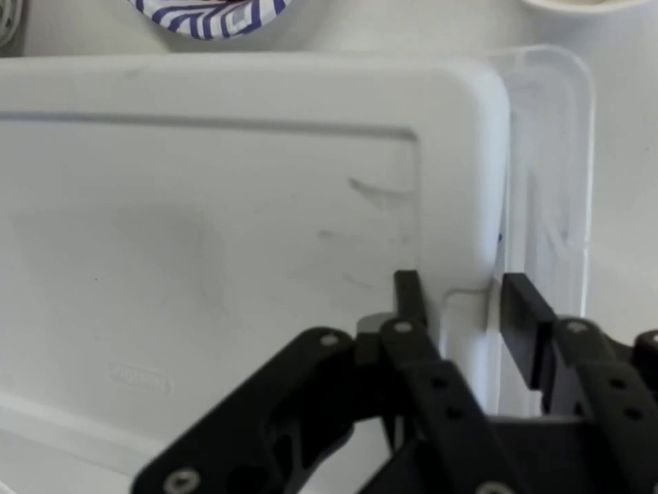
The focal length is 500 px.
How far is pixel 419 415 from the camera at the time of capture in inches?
3.45

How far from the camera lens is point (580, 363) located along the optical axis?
100 mm

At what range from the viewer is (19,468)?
382mm

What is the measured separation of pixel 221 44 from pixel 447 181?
0.224m

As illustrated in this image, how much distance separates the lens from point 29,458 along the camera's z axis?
0.385 meters

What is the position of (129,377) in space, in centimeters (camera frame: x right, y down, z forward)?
(-9.5, 6.2, 24.8)

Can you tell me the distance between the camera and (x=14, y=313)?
26.3 cm

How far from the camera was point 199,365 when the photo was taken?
0.755 feet

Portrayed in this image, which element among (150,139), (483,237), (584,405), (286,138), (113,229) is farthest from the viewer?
(113,229)

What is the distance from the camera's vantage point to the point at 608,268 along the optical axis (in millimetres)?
276

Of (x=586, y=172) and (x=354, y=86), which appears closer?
(x=354, y=86)

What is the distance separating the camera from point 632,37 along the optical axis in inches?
9.37

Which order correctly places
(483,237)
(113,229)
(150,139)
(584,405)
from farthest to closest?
(113,229)
(150,139)
(483,237)
(584,405)

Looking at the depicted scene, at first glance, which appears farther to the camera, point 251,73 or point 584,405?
point 251,73

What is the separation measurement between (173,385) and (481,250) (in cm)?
15.8

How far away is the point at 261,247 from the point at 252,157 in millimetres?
35

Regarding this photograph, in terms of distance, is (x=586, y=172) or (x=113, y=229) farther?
(x=586, y=172)

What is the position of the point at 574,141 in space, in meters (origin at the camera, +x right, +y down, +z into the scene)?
(0.130, -0.056, 0.259)

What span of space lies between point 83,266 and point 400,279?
15.6 cm

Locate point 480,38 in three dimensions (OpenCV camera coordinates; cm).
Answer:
(8.1, -11.2, 26.5)

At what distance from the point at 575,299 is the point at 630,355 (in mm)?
182

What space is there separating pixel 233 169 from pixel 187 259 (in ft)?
0.154

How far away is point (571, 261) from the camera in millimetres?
279
